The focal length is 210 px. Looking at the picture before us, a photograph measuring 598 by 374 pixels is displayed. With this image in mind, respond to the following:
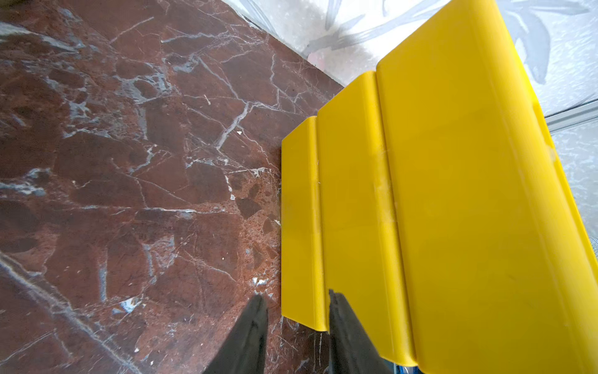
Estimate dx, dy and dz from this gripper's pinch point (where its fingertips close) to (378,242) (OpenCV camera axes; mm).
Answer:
(54, -15, 45)

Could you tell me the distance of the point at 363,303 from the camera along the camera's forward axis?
14.5 cm

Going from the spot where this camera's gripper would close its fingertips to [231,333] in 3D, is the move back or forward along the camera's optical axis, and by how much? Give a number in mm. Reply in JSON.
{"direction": "back", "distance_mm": 24}

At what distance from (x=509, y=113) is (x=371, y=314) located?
0.128m

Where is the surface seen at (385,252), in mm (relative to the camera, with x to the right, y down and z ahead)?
(57, 40, 136)

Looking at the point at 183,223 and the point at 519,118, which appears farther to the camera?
the point at 183,223

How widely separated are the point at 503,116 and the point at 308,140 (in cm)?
15.0

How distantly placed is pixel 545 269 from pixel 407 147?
0.081m

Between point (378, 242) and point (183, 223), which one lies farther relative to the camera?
point (183, 223)

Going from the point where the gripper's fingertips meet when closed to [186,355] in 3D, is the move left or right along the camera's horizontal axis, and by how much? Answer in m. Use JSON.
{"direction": "left", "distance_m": 0.096}

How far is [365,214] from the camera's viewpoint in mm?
152

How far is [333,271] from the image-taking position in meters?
0.174

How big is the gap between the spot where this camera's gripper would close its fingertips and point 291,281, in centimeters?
13.4

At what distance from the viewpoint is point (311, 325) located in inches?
7.26

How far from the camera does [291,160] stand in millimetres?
249

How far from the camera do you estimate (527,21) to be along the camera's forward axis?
1.148 ft

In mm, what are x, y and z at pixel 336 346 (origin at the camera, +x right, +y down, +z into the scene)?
(15, 57, 79)

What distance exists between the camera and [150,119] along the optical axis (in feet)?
0.682

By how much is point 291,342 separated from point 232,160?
8.16 inches

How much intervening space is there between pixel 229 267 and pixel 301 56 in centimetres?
34.0

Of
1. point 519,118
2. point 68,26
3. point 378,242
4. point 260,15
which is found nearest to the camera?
point 519,118

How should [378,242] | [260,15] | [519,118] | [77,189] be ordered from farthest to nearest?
[260,15] → [77,189] → [378,242] → [519,118]

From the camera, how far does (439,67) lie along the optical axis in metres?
0.126

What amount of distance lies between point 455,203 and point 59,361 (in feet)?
0.875

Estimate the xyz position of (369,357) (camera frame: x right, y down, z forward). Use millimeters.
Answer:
(21, 46, 60)

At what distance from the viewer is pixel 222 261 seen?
0.216m

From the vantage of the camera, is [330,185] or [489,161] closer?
[489,161]
